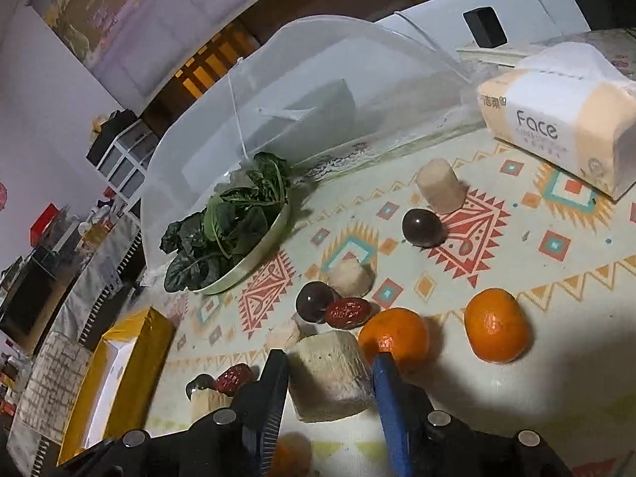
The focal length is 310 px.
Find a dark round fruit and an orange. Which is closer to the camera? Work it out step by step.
Dark round fruit: at (422, 229), depth ≈ 19.2 cm
Orange: at (497, 325), depth ≈ 11.4 cm
Comparison: 11.4 < 19.2
Answer: orange
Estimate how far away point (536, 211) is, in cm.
16.4
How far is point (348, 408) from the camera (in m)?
0.113
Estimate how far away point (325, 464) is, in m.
0.147
